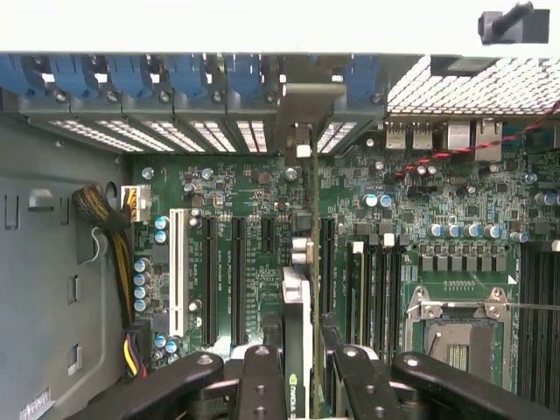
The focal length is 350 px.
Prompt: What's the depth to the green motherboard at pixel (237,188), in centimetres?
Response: That's 23.9 centimetres.

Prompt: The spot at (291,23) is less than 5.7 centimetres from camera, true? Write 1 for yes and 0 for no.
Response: 0

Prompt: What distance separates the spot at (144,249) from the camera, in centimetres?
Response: 23.9 centimetres from the camera.

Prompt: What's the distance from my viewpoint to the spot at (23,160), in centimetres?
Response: It's 14.4 centimetres away.

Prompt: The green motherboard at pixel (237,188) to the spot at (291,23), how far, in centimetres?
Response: Around 15.6 centimetres.

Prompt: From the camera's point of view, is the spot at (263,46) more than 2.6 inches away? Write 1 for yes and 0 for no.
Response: 1

